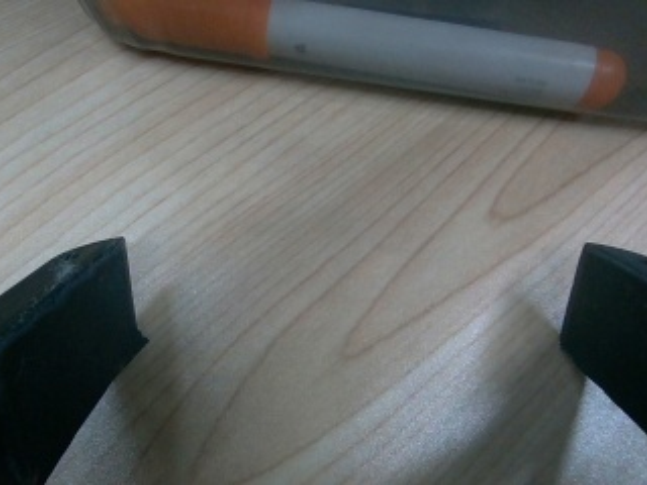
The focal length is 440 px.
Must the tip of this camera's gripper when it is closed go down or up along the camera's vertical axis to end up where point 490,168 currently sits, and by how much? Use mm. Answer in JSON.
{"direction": "up", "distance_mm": 27}

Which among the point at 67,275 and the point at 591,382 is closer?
the point at 67,275

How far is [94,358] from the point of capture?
71mm

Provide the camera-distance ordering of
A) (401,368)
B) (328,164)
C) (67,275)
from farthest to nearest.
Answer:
(328,164), (401,368), (67,275)

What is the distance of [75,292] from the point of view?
0.066 metres

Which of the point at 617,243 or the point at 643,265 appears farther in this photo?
the point at 617,243

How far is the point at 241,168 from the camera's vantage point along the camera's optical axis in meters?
0.115

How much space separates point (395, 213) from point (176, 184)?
0.056 m

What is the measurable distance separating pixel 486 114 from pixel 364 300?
0.067m

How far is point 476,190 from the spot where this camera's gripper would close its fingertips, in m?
0.040

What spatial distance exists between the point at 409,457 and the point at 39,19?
163mm

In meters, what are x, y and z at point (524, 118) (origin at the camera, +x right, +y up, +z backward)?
(0.057, 0.035, -0.127)

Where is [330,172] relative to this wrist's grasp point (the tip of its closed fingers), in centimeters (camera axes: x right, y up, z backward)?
(-0.4, 2.6, -0.2)

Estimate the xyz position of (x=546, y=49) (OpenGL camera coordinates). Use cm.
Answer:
(5.6, 4.8, -11.1)

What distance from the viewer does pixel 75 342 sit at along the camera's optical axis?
0.217 ft

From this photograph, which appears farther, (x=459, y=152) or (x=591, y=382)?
(x=459, y=152)

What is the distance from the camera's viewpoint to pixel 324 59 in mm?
115

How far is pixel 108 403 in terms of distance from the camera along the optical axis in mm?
90

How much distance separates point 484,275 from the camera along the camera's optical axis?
0.106 metres

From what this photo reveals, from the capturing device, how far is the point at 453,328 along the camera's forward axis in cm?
10.0

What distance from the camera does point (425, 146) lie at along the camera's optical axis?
12.1cm

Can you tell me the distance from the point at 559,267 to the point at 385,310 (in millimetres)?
44

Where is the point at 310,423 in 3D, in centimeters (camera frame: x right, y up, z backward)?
(-0.3, -3.7, -9.0)

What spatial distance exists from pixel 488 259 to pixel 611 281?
0.112 feet

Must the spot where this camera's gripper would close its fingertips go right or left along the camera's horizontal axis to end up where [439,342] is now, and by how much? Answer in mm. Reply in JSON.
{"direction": "right", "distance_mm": 20}

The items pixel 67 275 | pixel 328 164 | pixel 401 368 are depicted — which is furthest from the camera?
pixel 328 164
